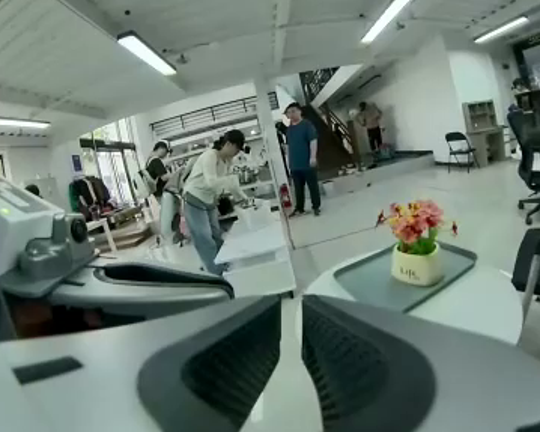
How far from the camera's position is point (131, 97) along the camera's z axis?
3.808 m

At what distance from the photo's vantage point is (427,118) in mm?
4142

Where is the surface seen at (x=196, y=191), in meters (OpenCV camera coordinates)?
(-0.604, -0.188, 1.816)

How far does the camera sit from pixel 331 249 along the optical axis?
7.421ft

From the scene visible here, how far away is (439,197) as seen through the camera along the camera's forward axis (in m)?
2.681

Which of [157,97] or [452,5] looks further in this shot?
[157,97]

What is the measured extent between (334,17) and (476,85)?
3306 millimetres

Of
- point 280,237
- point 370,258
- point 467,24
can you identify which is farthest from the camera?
point 467,24

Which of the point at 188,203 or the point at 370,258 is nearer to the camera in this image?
the point at 370,258

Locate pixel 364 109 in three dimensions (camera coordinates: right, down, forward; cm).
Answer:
(261.3, -291.4, 548.3)

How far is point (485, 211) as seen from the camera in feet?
6.285

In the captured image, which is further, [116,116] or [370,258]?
[116,116]

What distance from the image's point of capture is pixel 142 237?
14.953ft

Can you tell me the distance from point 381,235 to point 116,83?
457.3cm

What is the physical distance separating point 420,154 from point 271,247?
16.122 feet

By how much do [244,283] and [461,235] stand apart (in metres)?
1.999

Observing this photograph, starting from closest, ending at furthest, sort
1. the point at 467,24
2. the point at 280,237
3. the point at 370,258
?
1. the point at 370,258
2. the point at 280,237
3. the point at 467,24

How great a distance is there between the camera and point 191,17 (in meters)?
2.029

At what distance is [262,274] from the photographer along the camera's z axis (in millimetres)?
1654

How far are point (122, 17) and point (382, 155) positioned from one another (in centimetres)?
588.8

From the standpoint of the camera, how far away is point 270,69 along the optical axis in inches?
152.94

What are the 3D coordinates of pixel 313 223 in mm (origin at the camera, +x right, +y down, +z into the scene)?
(599, 110, 3102)

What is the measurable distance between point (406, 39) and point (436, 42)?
0.649 metres
